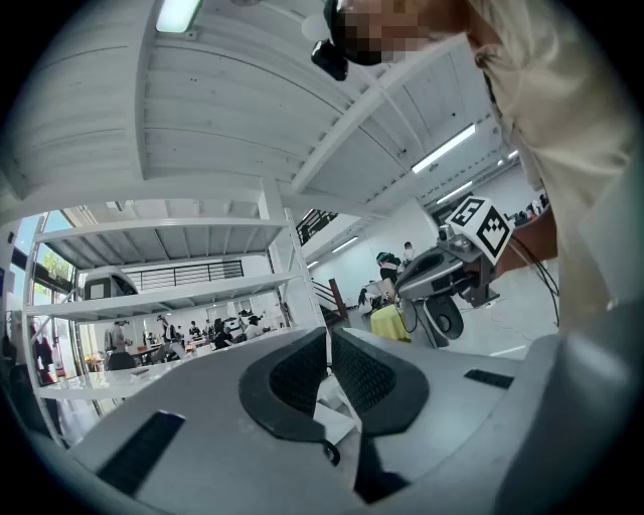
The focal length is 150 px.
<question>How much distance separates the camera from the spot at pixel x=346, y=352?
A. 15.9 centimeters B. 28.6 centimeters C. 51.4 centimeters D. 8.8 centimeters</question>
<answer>D. 8.8 centimeters</answer>
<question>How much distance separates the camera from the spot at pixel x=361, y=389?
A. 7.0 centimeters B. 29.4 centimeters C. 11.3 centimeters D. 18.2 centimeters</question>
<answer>A. 7.0 centimeters</answer>
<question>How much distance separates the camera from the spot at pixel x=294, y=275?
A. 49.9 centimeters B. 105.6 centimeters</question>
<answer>B. 105.6 centimeters</answer>
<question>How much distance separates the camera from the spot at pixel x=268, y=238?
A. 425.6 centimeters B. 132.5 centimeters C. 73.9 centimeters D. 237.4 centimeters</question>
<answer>B. 132.5 centimeters</answer>
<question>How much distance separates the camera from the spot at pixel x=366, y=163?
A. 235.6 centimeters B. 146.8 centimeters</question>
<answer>A. 235.6 centimeters</answer>
